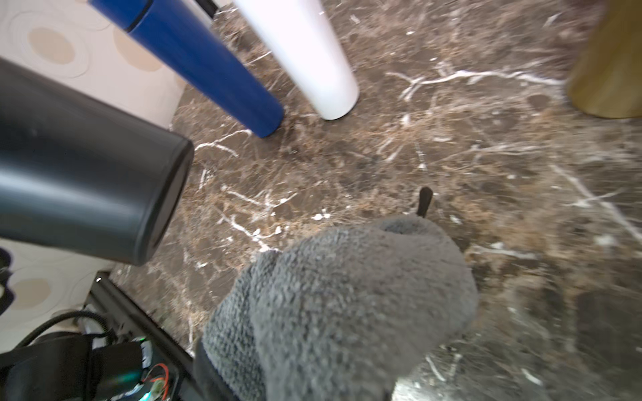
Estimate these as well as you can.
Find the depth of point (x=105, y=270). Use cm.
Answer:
53.4 cm
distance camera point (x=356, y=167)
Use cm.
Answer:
27.3 cm
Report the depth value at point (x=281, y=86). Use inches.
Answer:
15.4 in
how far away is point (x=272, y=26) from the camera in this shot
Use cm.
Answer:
19.7 cm
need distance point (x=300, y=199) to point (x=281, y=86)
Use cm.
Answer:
21.0 cm
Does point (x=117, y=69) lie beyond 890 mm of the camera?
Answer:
no
